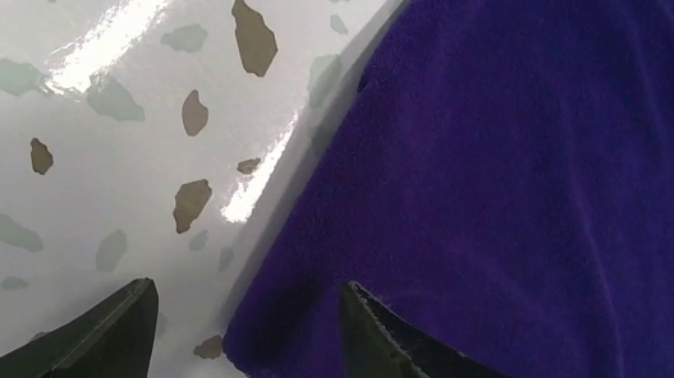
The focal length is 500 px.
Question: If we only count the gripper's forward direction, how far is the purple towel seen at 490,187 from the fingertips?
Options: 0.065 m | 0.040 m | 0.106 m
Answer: 0.065 m

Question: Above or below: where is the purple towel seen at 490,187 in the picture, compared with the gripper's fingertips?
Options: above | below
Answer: above

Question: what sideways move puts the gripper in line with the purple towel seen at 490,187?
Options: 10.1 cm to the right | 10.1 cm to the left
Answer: 10.1 cm to the right

